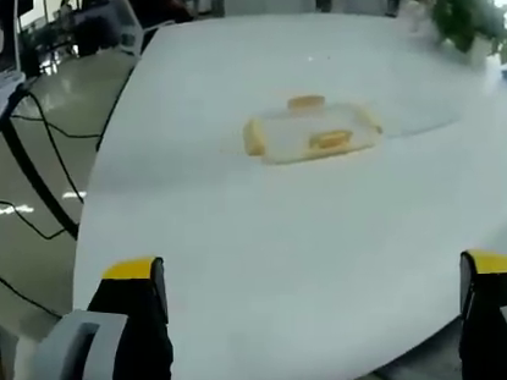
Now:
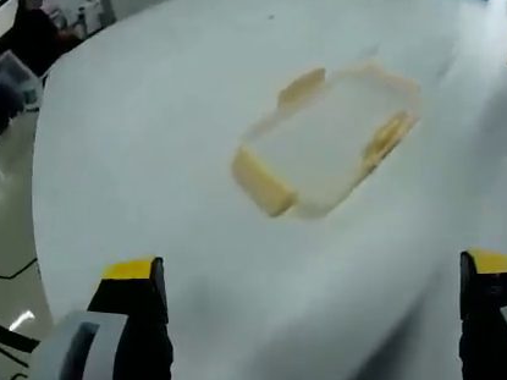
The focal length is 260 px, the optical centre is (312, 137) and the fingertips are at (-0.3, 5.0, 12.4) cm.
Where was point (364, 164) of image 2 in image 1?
[310, 151]
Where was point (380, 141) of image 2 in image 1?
[322, 141]
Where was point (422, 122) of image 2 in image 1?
[369, 150]
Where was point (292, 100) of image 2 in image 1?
[296, 107]
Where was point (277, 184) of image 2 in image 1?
[256, 140]
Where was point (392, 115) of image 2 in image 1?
[339, 130]
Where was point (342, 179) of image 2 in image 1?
[294, 153]
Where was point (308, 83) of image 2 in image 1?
[310, 102]
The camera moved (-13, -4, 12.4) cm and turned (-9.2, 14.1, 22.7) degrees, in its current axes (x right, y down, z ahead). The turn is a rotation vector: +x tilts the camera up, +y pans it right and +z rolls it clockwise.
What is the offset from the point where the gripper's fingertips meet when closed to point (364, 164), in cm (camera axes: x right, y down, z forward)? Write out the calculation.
Same point in image 1: (310, 151)
Lens distortion: small
Without the rotation = (310, 151) rotated by (9.2, -14.1, -22.7) degrees = (243, 122)
Disparity in x = 243 - 364 = -121 px
Pixels from centre = 243 - 312 = -69 px
Depth = (focal length · move right - pixels from centre · move ahead) / disparity = (260 · (-13) - (-69) · 12.4) / (-121) = (-3380 - (-855.6)) / (-121) = -2524.4 / (-121) = 20.9 cm
Right of the camera = (x - centre x) · depth / focal length = (364 - 312) · 20.9 / 260 = 4.2 cm
Down from the camera = (y - centre y) · depth / focal length = (164 - 137) · 20.9 / 260 = 2.2 cm
Offset = (right, down, depth) - fingertips = (4.2, 2.2, 20.9) - (-0.3, 5.0, 12.4) = (4.5, -2.8, 8.5) cm
Between the fingers? no
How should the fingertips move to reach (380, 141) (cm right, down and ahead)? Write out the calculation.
Same point in image 1: (322, 141)
Lens distortion: small
Without the rotation = (322, 141) rotated by (9.2, -14.1, -22.7) degrees = (251, 108)
Disparity in x = 251 - 380 = -129 px
Pixels from centre = 251 - 312 = -61 px
Depth = (focal length · move right - pixels from centre · move ahead) / disparity = (260 · (-13) - (-61) · 12.4) / (-129) = (-3380 - (-756.4)) / (-129) = -2623.6 / (-129) = 20.3 cm
Right of the camera = (x - centre x) · depth / focal length = (380 - 312) · 20.3 / 260 = 5.3 cm
Down from the camera = (y - centre y) · depth / focal length = (141 - 137) · 20.3 / 260 = 0.3 cm
Offset = (right, down, depth) - fingertips = (5.3, 0.3, 20.3) - (-0.3, 5.0, 12.4) = (5.6, -4.7, 7.9) cm
Between the fingers? no
